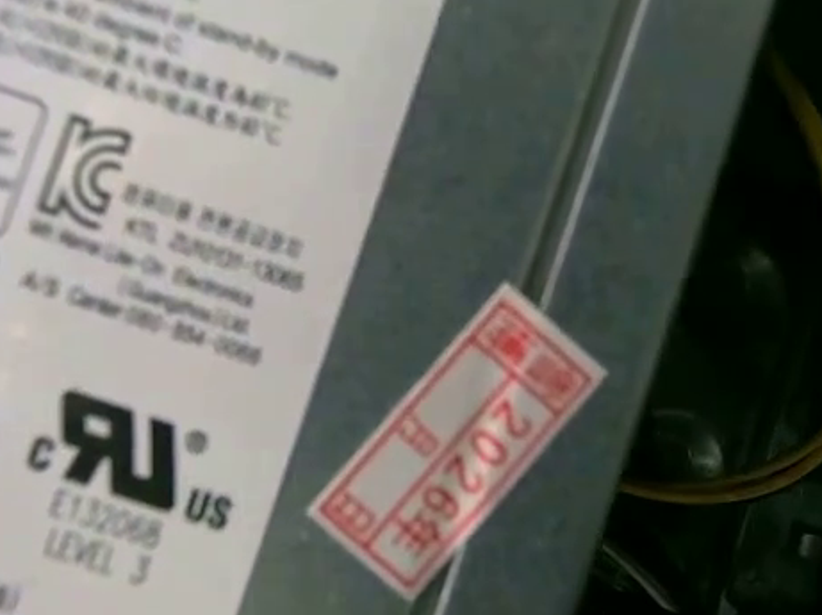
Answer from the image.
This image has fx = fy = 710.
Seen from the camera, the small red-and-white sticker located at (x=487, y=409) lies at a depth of 3.5 centimetres.
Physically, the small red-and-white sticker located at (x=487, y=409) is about 1.5 centimetres in length.
